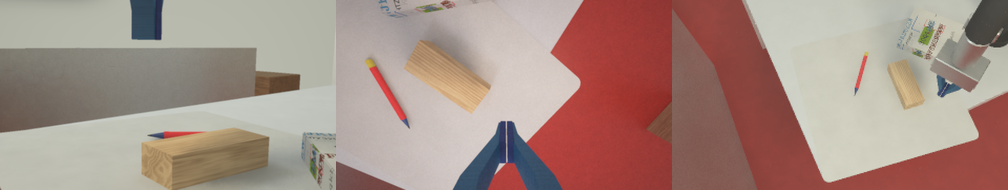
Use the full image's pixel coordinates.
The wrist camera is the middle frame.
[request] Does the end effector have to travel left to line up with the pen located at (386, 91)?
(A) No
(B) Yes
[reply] B
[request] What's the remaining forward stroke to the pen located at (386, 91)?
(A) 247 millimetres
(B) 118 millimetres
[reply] B
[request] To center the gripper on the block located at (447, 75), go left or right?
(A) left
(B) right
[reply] A
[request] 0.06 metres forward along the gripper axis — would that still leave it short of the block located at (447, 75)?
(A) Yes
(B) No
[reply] A
